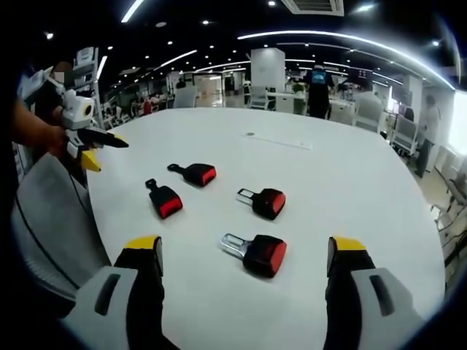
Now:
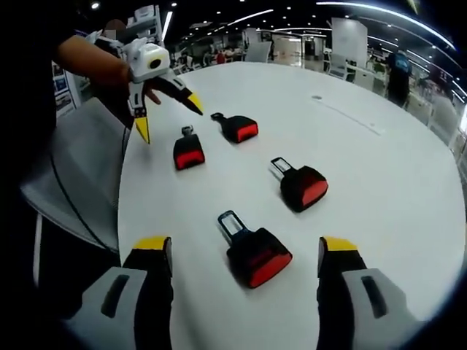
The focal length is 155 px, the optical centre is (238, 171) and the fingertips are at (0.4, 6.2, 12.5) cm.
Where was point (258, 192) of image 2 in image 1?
[237, 217]
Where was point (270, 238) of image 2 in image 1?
[267, 238]
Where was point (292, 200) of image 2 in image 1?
[265, 213]
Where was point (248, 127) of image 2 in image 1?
[209, 172]
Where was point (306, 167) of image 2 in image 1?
[265, 189]
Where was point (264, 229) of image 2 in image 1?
[259, 235]
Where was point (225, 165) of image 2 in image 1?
[201, 205]
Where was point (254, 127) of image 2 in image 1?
[213, 171]
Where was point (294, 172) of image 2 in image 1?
[258, 195]
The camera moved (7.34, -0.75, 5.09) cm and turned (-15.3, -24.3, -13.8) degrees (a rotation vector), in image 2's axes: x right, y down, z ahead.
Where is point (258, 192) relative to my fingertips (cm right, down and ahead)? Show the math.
In image 1: (237, 217)
Lens distortion: small
With the camera's turn undone = (237, 217) rotated by (15.3, 24.3, 13.8) degrees = (298, 183)
Disparity in x = 298 − 258 = 40 px
Pixels from centre = 298 − 238 = 60 px
Depth = (focal length × move right − pixels from centre × move ahead) / disparity = (155 × 7.34 − 60 × 5.09) / 40 = (1137.7 − 305.4) / 40 = 832.3 / 40 = 20.8 cm
Right of the camera = (x − centre x) × depth / focal length = (258 − 238) × 20.8 / 155 = 2.7 cm
Down from the camera = (y − centre y) × depth / focal length = (192 − 171) × 20.8 / 155 = 2.8 cm
Offset = (right, down, depth) − fingertips = (2.7, 2.8, 20.8) − (0.4, 6.2, 12.5) = (2.3, -3.4, 8.3) cm
Is that point where the fingertips would close? no
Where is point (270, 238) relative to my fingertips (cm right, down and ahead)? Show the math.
In image 1: (267, 238)
Lens distortion: small
With the camera's turn undone = (267, 238) rotated by (15.3, 24.3, 13.8) degrees = (325, 213)
Disparity in x = 325 − 270 = 55 px
Pixels from centre = 325 − 238 = 87 px
Depth = (focal length × move right − pixels from centre × move ahead) / disparity = (155 × 7.34 − 87 × 5.09) / 55 = (1137.7 − 442.83) / 55 = 694.87 / 55 = 12.6 cm
Right of the camera ≈ 2.8 cm
Down from the camera ≈ 5.9 cm
Offset = (right, down, depth) − fingertips = (2.8, 5.9, 12.6) − (0.4, 6.2, 12.5) = (2.4, -0.3, 0.1) cm
Is that point where the fingertips would close? maybe
